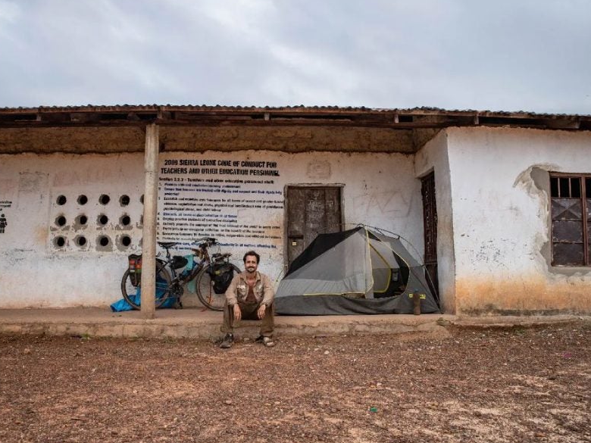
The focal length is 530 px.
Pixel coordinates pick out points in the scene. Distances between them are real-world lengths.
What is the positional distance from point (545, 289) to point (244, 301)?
3958 mm

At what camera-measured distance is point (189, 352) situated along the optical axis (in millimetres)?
5499

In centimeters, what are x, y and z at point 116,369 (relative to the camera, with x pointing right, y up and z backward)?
(-162, -134, -471)

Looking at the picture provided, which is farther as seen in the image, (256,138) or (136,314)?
(256,138)

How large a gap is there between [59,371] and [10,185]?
4.62 metres

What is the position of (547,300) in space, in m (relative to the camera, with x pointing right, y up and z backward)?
(3.25, -1.02, -6.96)

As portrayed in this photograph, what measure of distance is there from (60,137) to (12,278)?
89.4 inches

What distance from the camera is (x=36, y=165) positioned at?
8.15 m

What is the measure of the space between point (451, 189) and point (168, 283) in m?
4.09

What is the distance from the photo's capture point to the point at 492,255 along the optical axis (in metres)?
6.93

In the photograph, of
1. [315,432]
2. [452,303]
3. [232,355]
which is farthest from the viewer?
[452,303]

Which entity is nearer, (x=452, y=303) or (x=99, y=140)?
(x=452, y=303)

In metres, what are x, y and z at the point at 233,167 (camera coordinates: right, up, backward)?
(-0.95, 0.83, -8.11)

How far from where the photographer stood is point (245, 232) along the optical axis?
801cm

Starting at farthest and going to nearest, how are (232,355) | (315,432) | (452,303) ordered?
(452,303)
(232,355)
(315,432)

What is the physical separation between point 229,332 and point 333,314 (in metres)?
1.48

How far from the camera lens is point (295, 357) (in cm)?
529

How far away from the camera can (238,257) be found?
800 centimetres

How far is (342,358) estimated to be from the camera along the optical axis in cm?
520

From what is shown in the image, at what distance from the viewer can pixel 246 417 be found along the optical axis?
3.37m

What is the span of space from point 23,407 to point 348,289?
416cm

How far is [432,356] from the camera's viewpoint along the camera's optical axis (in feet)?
17.6

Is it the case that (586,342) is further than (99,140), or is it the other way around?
(99,140)
